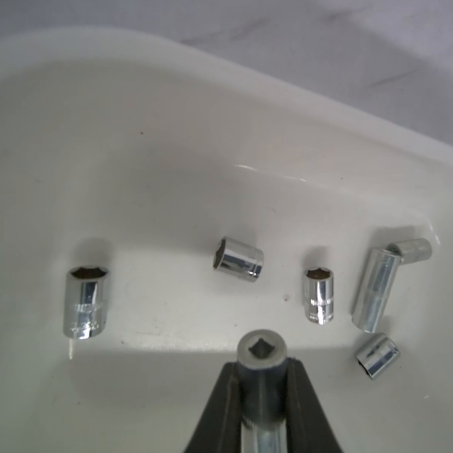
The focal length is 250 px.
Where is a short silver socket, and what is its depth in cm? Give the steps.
Position in the image: (238, 258)
Opposite edges: (216, 251), (261, 268)
Apparent span = sqrt((261 - 216)^2 + (268 - 251)^2) = 48 px
Actual span: about 2.4 cm
Distance from the camera = focal length * actual span / apparent span = 250 * 2.4 / 48 = 12.5 cm
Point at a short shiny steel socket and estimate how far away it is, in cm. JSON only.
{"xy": [87, 279], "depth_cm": 10.2}
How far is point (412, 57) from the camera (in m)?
0.14
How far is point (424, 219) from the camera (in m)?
0.17
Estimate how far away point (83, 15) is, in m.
0.09
